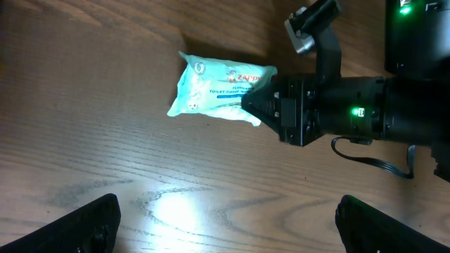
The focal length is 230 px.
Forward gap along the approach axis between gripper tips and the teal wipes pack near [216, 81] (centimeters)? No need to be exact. 19 cm
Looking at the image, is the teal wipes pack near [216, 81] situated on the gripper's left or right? Left
